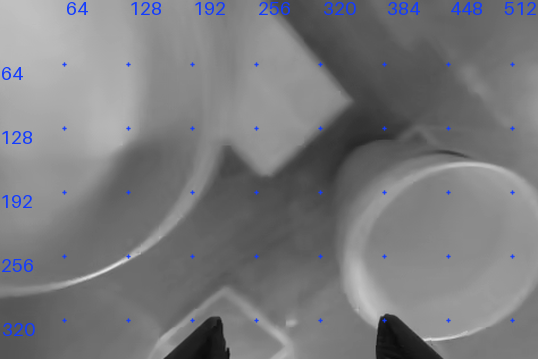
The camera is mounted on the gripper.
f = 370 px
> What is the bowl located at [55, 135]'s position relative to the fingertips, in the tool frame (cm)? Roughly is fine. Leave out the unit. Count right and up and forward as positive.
-14, 2, 12
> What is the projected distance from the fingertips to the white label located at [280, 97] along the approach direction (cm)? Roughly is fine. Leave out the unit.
16
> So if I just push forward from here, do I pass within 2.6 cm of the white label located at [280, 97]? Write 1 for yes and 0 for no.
0
